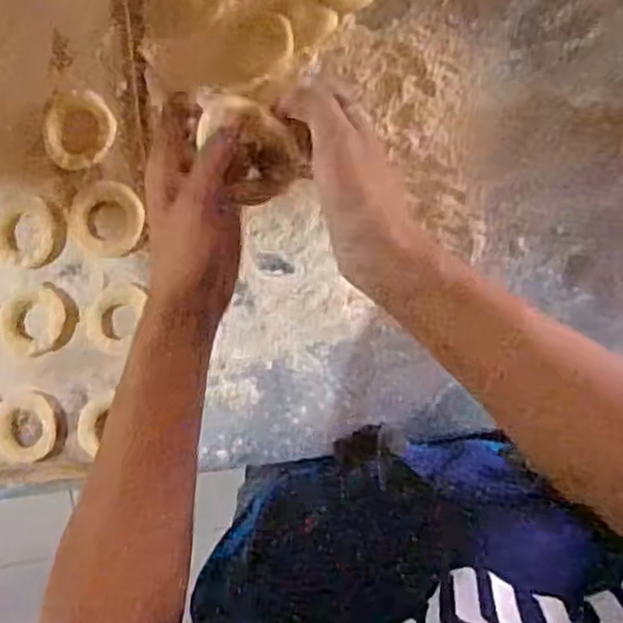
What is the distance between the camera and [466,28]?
2.195 feet

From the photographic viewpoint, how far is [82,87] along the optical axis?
65.1 centimetres

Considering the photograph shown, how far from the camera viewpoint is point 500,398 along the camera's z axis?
1.597 feet

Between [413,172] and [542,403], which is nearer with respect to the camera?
[542,403]

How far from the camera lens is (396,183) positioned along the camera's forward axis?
1.534ft

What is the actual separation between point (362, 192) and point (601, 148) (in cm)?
30.5

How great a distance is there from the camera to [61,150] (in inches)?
25.75

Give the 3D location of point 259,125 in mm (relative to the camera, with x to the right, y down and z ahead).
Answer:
(-34, -119, 478)

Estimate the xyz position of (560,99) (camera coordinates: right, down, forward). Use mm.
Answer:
(206, -181, 673)

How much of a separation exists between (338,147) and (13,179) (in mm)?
357

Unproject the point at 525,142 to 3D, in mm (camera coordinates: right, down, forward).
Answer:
(178, -145, 674)

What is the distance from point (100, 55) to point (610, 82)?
43.9cm

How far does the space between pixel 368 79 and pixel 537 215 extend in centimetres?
18.4

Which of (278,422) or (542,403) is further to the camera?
(278,422)

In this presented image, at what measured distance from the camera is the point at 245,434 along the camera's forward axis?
67.8 cm

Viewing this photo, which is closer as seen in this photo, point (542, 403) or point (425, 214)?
point (542, 403)

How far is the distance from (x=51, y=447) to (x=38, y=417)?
2.9 centimetres

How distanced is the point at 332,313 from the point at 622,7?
35.0 cm

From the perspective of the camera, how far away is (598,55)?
0.671m

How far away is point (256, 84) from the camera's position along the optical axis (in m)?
0.650

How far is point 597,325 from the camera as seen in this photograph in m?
0.664
